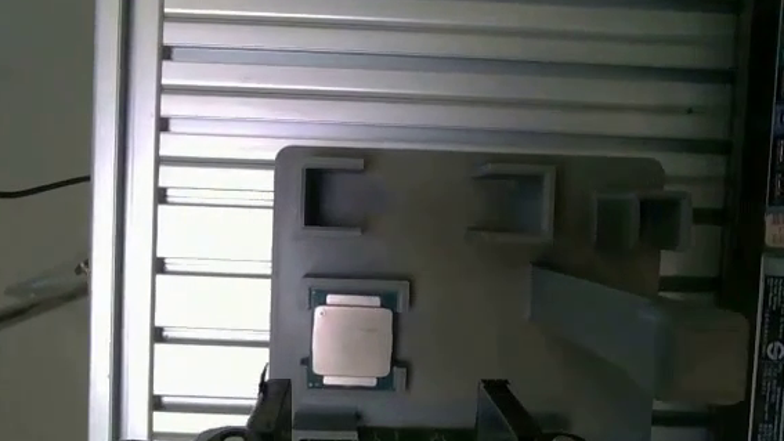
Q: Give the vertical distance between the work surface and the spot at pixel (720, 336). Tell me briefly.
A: Its height is 0.146 m.
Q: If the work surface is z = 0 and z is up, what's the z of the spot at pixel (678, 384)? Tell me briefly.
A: It's 0.145 m up.
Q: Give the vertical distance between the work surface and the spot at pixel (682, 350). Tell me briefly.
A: It's 0.145 m up.
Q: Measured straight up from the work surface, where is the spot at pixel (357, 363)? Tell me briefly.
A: Its height is 0.022 m.
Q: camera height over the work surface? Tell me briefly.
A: It's 0.309 m up.
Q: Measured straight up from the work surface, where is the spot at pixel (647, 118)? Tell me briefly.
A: Its height is 0.000 m.
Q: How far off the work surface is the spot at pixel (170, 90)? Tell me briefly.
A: It's 0.000 m up.
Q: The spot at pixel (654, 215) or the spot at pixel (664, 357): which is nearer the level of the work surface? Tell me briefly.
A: The spot at pixel (654, 215) is lower.
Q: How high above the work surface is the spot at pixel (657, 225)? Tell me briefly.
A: Its height is 0.033 m.
